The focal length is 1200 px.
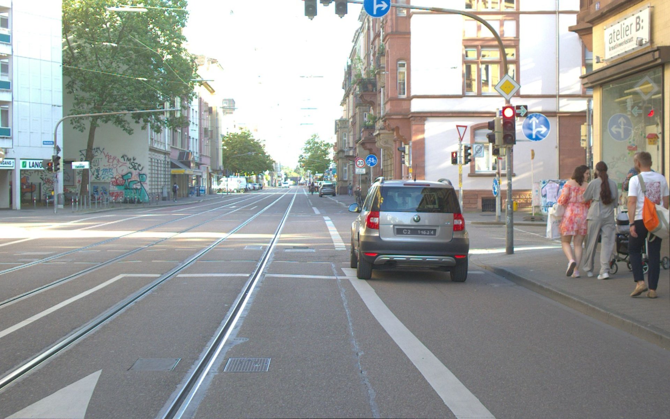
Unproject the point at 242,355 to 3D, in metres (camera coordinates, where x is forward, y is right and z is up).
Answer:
(10.33, -0.78, -1.29)

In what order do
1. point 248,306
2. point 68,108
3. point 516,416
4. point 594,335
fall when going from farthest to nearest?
point 68,108, point 248,306, point 594,335, point 516,416

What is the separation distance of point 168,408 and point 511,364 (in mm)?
3540

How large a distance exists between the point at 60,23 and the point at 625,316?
223 ft

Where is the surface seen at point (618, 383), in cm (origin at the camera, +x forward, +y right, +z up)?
(936, 224, -138)

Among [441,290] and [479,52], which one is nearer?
[441,290]

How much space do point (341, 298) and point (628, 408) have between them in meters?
8.23

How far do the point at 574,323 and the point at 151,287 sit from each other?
20.3 ft

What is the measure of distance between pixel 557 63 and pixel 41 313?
47824 millimetres

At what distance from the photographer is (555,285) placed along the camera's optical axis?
59.3ft

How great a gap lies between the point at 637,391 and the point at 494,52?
50205 mm

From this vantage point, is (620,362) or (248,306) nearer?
(620,362)

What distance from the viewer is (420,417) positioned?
766cm

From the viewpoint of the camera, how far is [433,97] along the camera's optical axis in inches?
2287

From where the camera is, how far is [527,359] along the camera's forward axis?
1057cm

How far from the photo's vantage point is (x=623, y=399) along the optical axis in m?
8.60

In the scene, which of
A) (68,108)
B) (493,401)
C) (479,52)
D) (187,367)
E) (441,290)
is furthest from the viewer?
(68,108)

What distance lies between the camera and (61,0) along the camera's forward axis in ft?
254

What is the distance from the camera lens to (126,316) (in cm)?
1297

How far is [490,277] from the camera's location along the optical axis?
70.9 feet

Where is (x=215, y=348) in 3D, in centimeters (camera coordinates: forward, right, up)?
(1110, -109, -132)

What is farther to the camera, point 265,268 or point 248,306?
point 265,268

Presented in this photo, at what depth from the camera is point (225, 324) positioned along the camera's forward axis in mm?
12595
